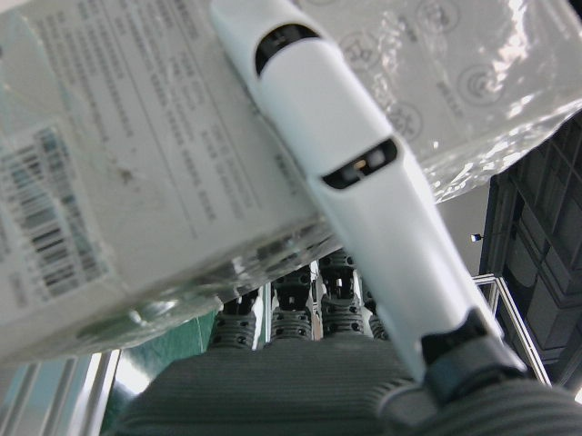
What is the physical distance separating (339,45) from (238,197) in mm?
45

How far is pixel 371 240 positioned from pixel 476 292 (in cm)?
2.3

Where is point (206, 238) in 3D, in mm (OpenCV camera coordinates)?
(-18, 4, 90)

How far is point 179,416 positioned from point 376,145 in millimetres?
67

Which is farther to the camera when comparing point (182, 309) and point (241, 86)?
point (182, 309)

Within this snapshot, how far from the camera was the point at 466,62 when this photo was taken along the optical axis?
0.10m

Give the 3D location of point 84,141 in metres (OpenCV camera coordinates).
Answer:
(-0.047, -0.018, 0.095)

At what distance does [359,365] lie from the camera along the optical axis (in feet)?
0.32

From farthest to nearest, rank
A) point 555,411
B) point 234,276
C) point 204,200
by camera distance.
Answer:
point 234,276, point 204,200, point 555,411

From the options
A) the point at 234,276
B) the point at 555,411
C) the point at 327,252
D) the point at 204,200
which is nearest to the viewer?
the point at 555,411

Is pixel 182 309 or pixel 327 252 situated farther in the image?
pixel 327 252

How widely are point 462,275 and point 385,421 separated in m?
0.03

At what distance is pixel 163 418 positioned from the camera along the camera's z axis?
0.286 ft

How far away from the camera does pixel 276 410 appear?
84 mm

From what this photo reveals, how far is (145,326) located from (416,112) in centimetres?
10.1

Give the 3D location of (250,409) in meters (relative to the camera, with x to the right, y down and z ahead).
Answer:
(-0.008, 0.037, 0.084)

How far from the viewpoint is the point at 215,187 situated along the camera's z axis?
0.09 meters

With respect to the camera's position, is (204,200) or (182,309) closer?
(204,200)

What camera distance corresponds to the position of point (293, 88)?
0.08 meters

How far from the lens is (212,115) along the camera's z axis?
9.3 cm

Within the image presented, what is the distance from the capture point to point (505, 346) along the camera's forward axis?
7.4 centimetres

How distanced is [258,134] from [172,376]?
0.06 m

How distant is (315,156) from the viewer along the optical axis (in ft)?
0.26
